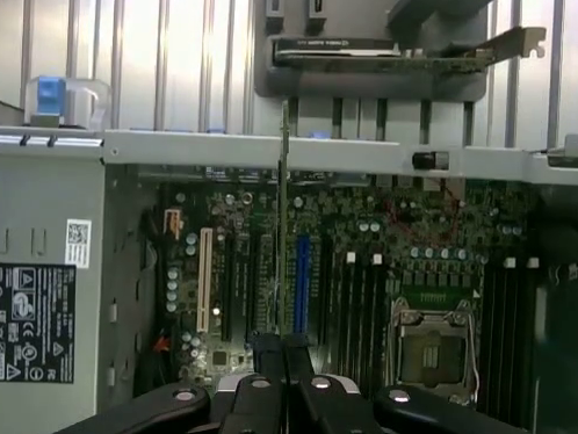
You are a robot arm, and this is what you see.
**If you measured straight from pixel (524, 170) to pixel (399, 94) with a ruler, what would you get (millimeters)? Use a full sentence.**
A string stretched from pixel (524, 170) to pixel (399, 94) would measure 183 millimeters.

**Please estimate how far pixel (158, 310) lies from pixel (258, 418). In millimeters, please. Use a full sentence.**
The real-world distance between pixel (158, 310) and pixel (258, 418) is approximately 309 millimeters.

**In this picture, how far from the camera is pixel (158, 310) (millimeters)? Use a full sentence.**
From the look of it, pixel (158, 310) is 380 millimeters from the camera.

